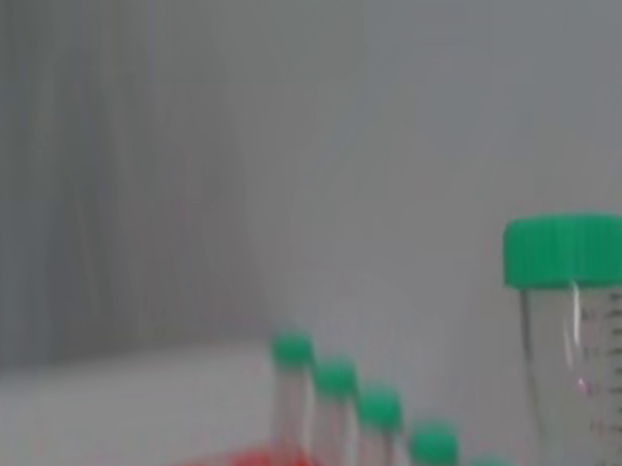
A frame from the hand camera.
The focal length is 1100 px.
Question: What's the camera depth reading for the spot at x=53, y=455? Answer in a sentence.
Answer: Measured from the camera, the spot at x=53, y=455 is 76.1 centimeters away.

Question: At what distance from the camera does the spot at x=187, y=412 appear? Answer in a sentence.
Answer: The spot at x=187, y=412 is at a depth of 83.7 centimeters.

Question: How far is it from the spot at x=189, y=207 over to the spot at x=374, y=77? Answer in a sentence.
Answer: Between the spot at x=189, y=207 and the spot at x=374, y=77, the distance is 28.7 centimeters.

Question: Relative to the camera, is the spot at x=189, y=207 farther off than the spot at x=589, y=167?
Answer: Yes.

